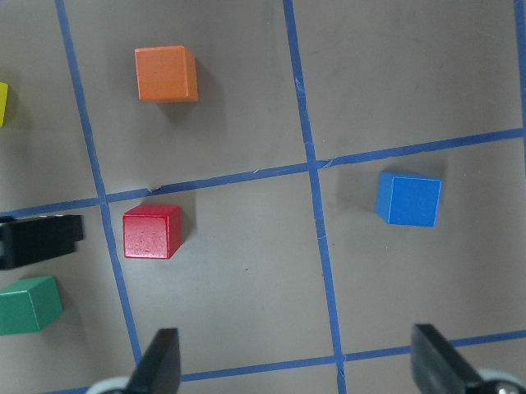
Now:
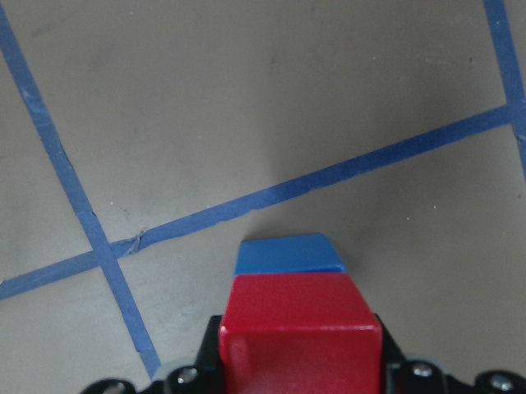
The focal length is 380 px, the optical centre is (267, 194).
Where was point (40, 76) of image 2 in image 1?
[306, 74]
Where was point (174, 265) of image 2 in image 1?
[345, 177]
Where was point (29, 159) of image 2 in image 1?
[289, 112]
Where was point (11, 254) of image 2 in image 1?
[266, 157]
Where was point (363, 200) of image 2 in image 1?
[445, 161]
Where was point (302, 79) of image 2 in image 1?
[428, 97]
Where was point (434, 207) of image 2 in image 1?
[479, 171]
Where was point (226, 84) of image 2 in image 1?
[392, 94]
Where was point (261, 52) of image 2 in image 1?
[412, 82]
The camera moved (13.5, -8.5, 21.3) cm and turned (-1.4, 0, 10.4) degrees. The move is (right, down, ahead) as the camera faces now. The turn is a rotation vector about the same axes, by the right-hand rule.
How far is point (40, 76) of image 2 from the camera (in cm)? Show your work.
In image 1: (306, 74)
Lens distortion: small
Without the rotation = (306, 74) rotated by (1.4, 0, -10.4) degrees = (283, 59)
Parallax in x = 283 − 40 = 243 px
Pixels from centre = 283 − 267 = 16 px
Depth = (focal length × move right − pixels from centre × move ahead) ÷ parallax = (380 × 13.5 − 16 × 21.3) ÷ 243 = (5130 − 340.8) ÷ 243 = 4789.2 ÷ 243 = 19.7 cm
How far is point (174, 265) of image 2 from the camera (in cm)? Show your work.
In image 1: (345, 177)
Lens distortion: small
Without the rotation = (345, 177) rotated by (1.4, 0, -10.4) degrees = (340, 154)
Parallax in x = 340 − 174 = 166 px
Pixels from centre = 340 − 267 = 73 px
Depth = (focal length × move right − pixels from centre × move ahead) ÷ parallax = (380 × 13.5 − 73 × 21.3) ÷ 166 = (5130 − 1554.9) ÷ 166 = 3575.1 ÷ 166 = 21.5 cm
